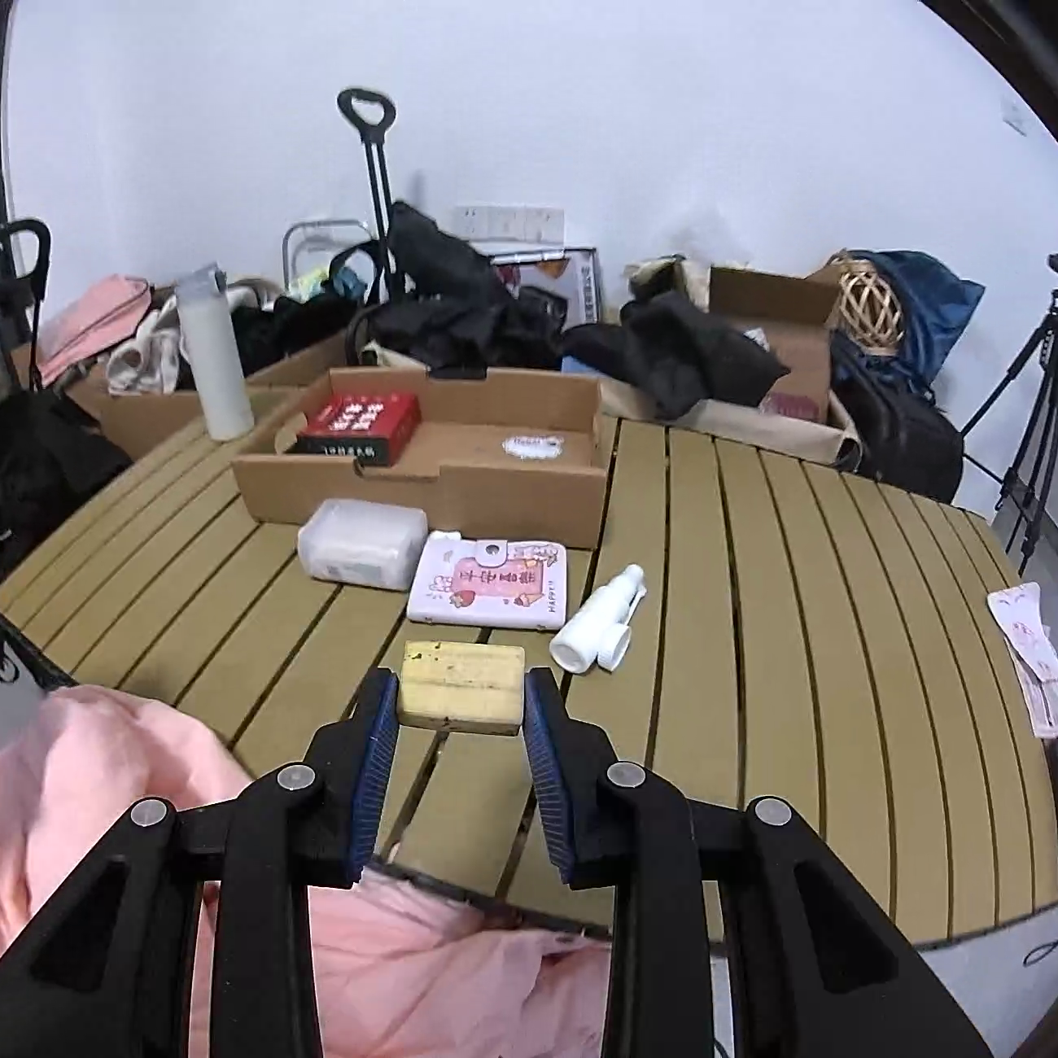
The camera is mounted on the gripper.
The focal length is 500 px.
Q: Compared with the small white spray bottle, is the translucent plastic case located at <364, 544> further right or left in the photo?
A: left
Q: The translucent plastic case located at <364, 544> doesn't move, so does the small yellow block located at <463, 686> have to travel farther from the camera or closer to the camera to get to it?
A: farther
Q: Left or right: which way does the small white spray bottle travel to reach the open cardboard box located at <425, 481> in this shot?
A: left
